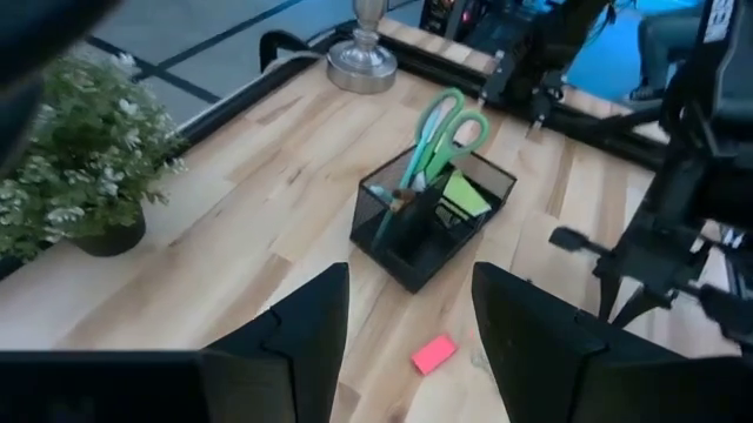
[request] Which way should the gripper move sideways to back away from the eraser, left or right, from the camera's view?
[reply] left
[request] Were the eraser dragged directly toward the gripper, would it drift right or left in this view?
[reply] left
